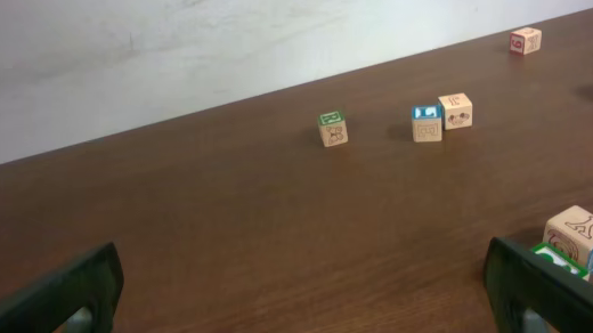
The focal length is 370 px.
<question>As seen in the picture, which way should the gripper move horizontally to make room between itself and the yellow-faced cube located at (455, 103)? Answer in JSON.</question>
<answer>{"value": "left"}</answer>
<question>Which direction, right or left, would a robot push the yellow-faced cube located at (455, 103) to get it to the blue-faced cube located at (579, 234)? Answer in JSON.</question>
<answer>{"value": "right"}</answer>
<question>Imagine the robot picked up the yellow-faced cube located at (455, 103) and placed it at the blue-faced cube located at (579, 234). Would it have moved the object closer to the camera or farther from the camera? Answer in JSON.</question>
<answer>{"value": "closer"}</answer>
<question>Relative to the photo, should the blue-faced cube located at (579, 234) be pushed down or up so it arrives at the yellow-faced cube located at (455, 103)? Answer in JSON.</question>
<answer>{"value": "up"}</answer>
